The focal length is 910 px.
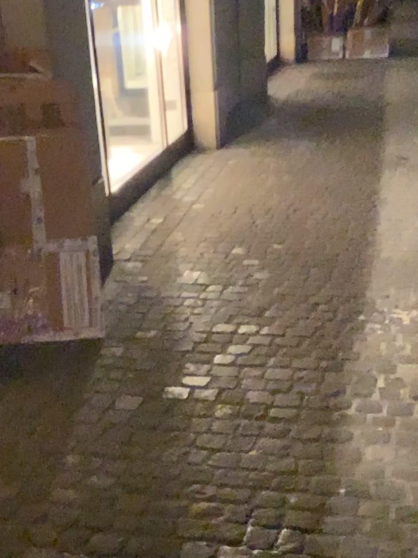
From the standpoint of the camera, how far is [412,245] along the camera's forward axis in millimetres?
4723

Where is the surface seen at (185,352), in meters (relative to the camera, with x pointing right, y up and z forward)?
(-0.09, -0.28, 3.50)

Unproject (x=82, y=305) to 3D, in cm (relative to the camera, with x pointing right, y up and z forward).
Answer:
(-51, -11, 371)

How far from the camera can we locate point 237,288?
419 centimetres

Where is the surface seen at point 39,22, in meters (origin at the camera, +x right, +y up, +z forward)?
(-0.69, 1.03, 3.83)

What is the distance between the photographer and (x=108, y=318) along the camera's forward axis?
12.8ft

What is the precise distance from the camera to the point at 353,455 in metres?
2.69

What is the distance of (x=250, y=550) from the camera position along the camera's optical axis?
2254 mm

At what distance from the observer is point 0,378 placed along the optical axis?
3.33 m

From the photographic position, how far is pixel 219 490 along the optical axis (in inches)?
100.0

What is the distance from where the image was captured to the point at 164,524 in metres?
2.38

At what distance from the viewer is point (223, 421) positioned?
2.94 m
